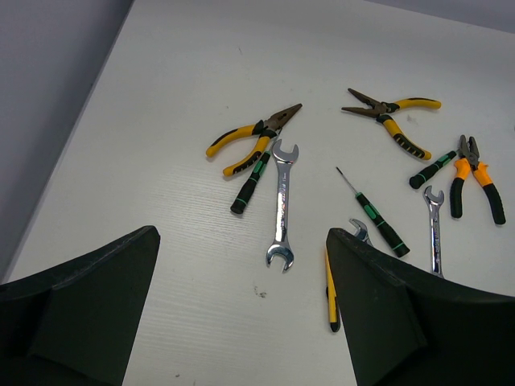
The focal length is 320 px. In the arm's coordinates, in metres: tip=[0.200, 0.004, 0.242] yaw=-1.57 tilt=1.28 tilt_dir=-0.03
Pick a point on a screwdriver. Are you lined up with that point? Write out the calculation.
Screwdriver: pixel (390, 236)
Going straight down, the gripper lands at: (227, 290)
Error right in the picture ≈ 0.204 m
Error up in the picture ≈ 0.067 m
Picture right, in the arm's axes = (cos(yaw), sin(yaw)) = (cos(-1.57), sin(-1.57)) = (0.001, -1.000)
Picture up, in the arm's axes = (-sin(yaw), cos(yaw)) = (1.000, 0.001)
Move = error right × picture right + error up × picture up = 0.204 × (0.001, -1.000) + 0.067 × (1.000, 0.001) = (0.067, -0.204) m
Goal = tip + move = (0.200, 0.004) + (0.067, -0.204) = (0.267, -0.200) m
Length of the move = √(0.067² + (-0.204)²) = 0.215 m
Lined up (within 0.02 m)? 0.215 ≥ 0.02, so no
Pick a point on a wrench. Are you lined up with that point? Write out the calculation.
Wrench: pixel (285, 160)
Going straight down, the gripper lands at: (227, 290)
Error right in the picture ≈ 0.073 m
Error up in the picture ≈ 0.174 m
Picture right, in the arm's axes = (cos(yaw), sin(yaw)) = (cos(-1.57), sin(-1.57)) = (0.001, -1.000)
Picture up, in the arm's axes = (-sin(yaw), cos(yaw)) = (1.000, 0.001)
Move = error right × picture right + error up × picture up = 0.073 × (0.001, -1.000) + 0.174 × (1.000, 0.001) = (0.174, -0.073) m
Goal = tip + move = (0.200, 0.004) + (0.174, -0.073) = (0.374, -0.069) m
Length of the move = √(0.174² + (-0.073)²) = 0.189 m
Lined up (within 0.02 m)? 0.189 ≥ 0.02, so no
